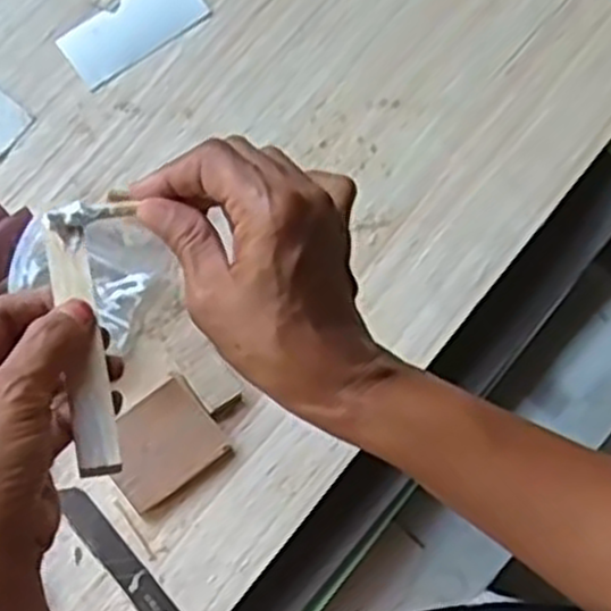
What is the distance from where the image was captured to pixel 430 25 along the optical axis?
1.935 feet

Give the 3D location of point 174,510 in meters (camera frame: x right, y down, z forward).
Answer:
(-0.072, 0.113, 0.481)

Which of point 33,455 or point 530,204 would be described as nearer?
point 33,455

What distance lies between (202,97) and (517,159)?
0.624 ft

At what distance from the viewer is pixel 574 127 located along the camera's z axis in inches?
22.70

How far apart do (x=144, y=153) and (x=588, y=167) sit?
265mm

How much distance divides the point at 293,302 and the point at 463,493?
0.099 meters

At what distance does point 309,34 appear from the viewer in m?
0.579

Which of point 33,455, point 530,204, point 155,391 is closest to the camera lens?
point 33,455

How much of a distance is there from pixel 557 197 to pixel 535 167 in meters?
0.022

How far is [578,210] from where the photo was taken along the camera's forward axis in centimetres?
58.6

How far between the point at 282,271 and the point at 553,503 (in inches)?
5.23

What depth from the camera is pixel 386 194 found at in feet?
1.807

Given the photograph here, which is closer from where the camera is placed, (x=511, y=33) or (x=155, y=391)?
(x=155, y=391)

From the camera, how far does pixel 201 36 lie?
0.569m

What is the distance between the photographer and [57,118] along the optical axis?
1.766 feet

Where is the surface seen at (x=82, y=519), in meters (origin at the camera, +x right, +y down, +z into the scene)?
(-0.122, 0.117, 0.469)

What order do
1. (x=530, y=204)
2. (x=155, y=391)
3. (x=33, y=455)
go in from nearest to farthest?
(x=33, y=455) < (x=155, y=391) < (x=530, y=204)

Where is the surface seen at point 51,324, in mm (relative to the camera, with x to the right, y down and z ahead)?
(-92, 7, 318)

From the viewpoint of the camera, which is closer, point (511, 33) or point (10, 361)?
point (10, 361)

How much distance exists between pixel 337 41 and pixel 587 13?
0.495 feet

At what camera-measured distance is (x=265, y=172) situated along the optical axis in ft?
1.158

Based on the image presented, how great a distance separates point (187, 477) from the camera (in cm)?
47.7
